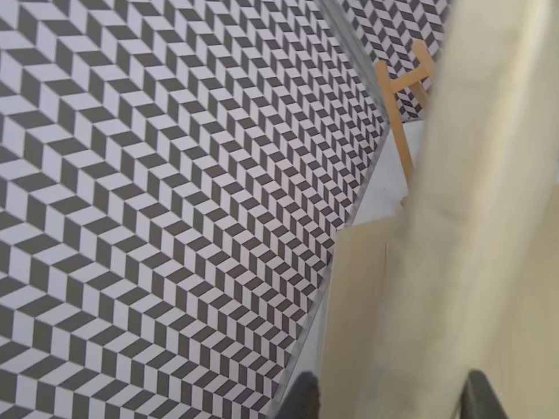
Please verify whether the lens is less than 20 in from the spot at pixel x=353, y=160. No
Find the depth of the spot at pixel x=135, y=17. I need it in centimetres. 55.4 cm
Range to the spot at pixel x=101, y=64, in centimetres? 53.2 cm
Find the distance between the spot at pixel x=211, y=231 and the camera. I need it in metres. 0.654 m
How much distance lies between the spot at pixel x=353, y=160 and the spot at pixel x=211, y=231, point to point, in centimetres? 39.6 cm
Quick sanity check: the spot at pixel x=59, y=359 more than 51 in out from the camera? No
